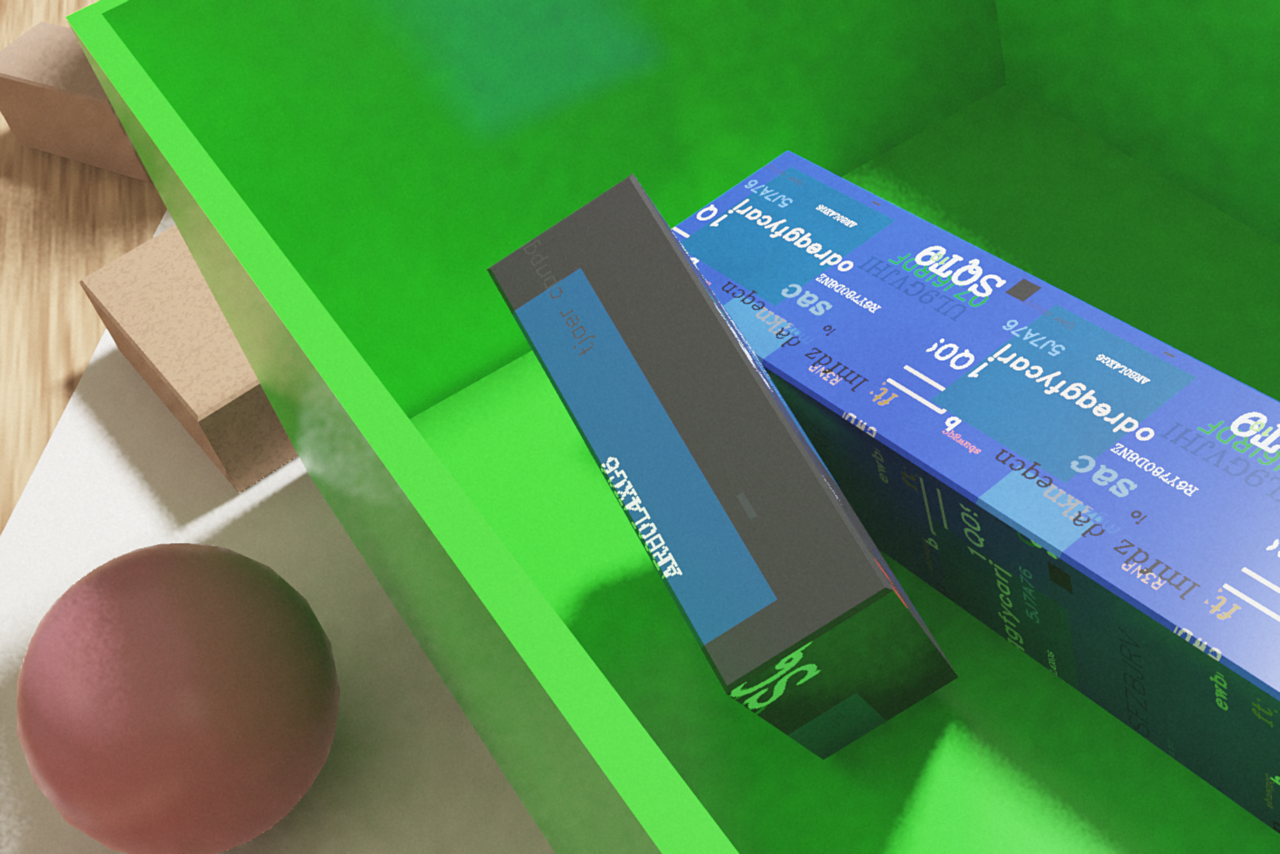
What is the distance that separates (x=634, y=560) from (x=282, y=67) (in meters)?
0.119

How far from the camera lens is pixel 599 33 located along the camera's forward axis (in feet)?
1.257

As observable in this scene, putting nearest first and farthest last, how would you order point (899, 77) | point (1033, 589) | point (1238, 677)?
point (1238, 677)
point (1033, 589)
point (899, 77)

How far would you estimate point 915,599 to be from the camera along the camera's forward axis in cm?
33.5

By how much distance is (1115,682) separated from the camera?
0.297m

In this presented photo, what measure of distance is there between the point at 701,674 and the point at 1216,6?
16.6cm

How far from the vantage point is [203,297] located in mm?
429

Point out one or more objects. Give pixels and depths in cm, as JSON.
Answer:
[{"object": "box", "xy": [718, 477], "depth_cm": 26.2}]

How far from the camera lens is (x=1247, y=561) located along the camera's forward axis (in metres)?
0.277

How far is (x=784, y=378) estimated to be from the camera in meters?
0.335

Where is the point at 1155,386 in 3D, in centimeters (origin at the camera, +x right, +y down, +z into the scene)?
(8.8, -0.7, 30.9)

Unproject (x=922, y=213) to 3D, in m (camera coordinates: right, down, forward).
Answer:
(0.065, -0.049, 0.418)

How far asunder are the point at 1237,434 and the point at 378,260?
181mm

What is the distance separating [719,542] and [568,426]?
0.140 meters

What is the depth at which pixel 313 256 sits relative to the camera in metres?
0.377

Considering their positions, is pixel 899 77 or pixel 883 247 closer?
pixel 883 247

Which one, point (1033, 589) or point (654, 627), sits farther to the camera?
point (654, 627)

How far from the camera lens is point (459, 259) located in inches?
15.56
